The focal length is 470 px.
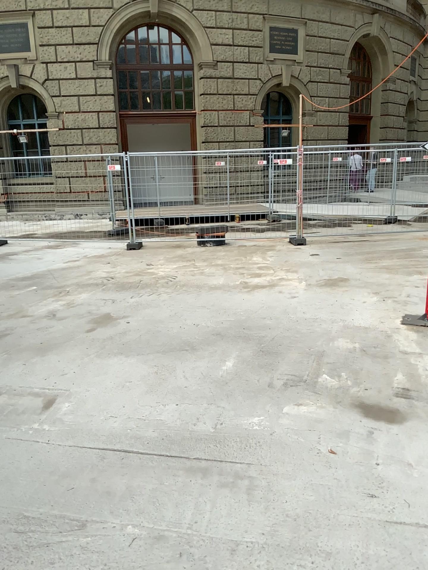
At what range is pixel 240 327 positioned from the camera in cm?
453

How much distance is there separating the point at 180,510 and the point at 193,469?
28 cm

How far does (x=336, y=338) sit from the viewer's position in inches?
165

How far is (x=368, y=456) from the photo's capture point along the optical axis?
2.42 metres

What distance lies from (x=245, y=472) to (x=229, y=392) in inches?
35.2

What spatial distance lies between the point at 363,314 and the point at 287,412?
91.5 inches

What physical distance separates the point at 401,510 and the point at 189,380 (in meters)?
1.68

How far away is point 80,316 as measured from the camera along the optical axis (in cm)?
491

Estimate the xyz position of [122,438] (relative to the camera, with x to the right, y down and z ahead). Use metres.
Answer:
(-0.51, 0.86, 2.61)

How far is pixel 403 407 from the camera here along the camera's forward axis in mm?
2934

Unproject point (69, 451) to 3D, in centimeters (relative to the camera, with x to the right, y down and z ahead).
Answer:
(-77, 89, 250)

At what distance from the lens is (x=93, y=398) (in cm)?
310

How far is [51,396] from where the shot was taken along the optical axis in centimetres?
315

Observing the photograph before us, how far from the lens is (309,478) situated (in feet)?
7.34

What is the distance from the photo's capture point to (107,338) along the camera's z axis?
4.28 m

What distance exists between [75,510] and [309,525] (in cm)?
101

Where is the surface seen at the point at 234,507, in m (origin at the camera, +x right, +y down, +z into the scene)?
(0.08, 0.98, 2.06)
